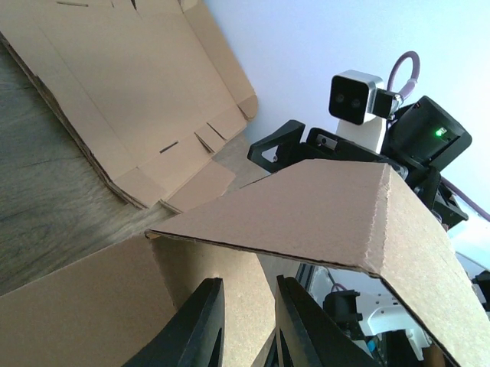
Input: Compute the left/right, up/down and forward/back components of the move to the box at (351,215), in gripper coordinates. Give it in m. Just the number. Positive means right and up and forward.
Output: 0.032, 0.024, 0.009
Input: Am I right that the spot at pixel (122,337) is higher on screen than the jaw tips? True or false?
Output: False.
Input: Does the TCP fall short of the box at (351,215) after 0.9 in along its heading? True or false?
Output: False.
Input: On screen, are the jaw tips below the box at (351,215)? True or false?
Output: True.
